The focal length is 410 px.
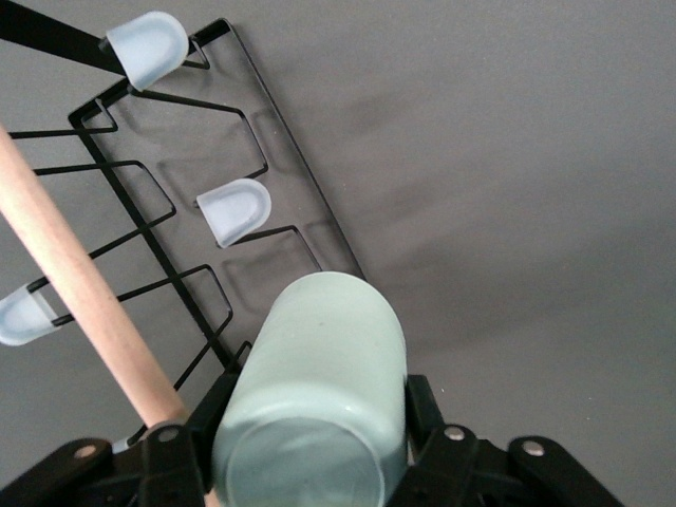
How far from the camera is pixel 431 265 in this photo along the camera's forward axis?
0.314m

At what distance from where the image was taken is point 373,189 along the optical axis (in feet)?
0.985

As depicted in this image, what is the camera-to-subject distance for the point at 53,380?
341 mm

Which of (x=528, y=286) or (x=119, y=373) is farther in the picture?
(x=528, y=286)

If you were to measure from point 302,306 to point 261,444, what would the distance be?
64mm

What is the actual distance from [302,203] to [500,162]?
0.146 meters

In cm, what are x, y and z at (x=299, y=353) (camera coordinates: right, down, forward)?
(-1.4, 3.2, 13.5)

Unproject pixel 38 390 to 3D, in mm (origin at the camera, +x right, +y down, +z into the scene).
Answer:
(-256, 115, 343)

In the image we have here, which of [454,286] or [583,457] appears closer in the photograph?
[454,286]

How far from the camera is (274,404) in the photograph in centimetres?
11.6

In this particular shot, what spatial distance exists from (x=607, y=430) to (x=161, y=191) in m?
0.416

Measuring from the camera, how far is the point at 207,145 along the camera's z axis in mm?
294

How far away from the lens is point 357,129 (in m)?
0.290

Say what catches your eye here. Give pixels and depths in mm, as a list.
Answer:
- pale green cup [317,380]: 122 mm
- rod [74,274]: 135 mm

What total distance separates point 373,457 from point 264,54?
262 mm

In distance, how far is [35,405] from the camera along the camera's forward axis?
0.347m

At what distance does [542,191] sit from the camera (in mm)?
299

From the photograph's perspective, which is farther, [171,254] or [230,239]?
[171,254]
